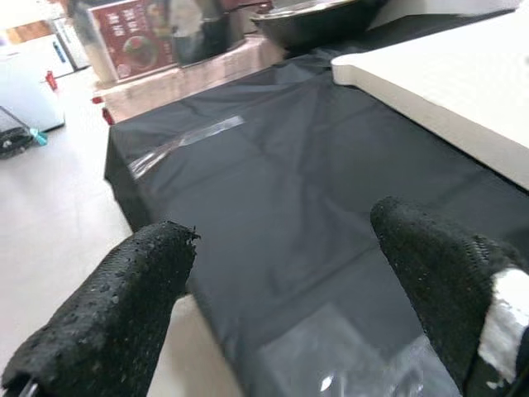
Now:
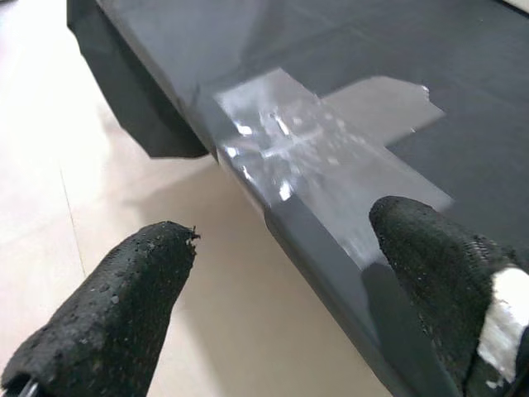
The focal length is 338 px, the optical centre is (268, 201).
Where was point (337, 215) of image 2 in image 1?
out of view
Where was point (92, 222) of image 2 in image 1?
hidden
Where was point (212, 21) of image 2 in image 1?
[252, 195]
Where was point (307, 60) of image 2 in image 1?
[343, 237]
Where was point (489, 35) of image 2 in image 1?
[506, 213]
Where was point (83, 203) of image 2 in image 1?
hidden
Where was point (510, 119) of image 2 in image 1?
out of view
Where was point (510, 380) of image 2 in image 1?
on the gripper
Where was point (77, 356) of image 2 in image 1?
on the gripper
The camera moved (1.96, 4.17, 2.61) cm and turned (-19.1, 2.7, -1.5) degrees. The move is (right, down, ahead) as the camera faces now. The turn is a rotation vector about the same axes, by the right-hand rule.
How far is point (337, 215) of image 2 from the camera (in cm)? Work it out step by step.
In image 1: out of view, so can't triangulate
Depth by eye ≈ 16.8 cm
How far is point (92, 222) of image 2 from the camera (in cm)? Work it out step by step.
In image 1: hidden, so can't triangulate
Depth by eye ≈ 100.4 cm
